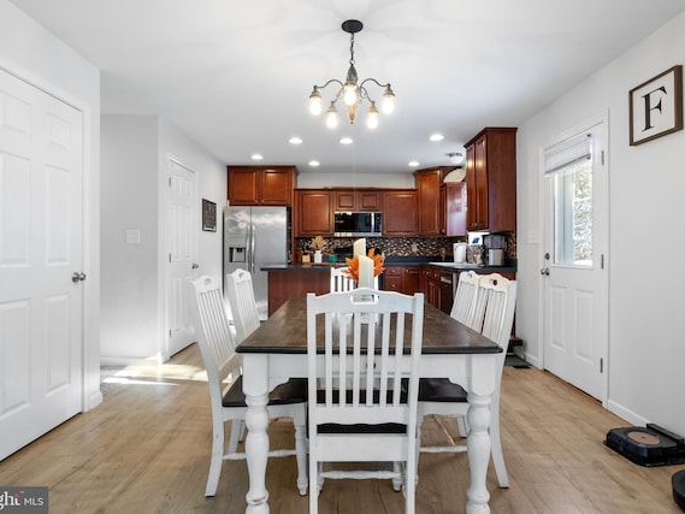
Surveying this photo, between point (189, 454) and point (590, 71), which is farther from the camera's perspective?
point (590, 71)

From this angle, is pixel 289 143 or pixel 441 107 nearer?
pixel 441 107

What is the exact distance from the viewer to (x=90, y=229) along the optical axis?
10.0 ft

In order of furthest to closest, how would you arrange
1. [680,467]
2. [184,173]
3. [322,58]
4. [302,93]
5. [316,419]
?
[184,173] > [302,93] > [322,58] > [680,467] > [316,419]

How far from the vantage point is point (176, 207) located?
4.63 meters

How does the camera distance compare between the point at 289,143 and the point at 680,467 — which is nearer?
the point at 680,467

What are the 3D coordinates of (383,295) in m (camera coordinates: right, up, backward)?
(0.13, -0.12, -1.42)

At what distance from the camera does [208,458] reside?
2.29 meters

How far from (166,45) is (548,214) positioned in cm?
327

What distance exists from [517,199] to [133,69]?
3.64 metres

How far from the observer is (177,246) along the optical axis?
15.3ft

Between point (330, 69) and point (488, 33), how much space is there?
1.11 meters

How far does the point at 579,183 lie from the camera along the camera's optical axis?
136 inches

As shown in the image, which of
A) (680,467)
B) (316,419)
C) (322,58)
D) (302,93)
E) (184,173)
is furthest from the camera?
(184,173)

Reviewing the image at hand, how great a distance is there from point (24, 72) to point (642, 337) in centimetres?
390

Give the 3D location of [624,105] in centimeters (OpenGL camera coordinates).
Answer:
(185, 100, -285)

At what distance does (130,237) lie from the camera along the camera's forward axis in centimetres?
419

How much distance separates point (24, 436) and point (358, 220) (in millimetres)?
5239

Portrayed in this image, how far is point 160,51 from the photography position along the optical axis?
2.88 m

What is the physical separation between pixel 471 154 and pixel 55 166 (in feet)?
13.4

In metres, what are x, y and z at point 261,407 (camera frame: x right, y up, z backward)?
(-0.30, -0.56, -1.64)

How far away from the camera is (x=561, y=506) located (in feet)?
5.98

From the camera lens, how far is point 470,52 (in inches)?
112
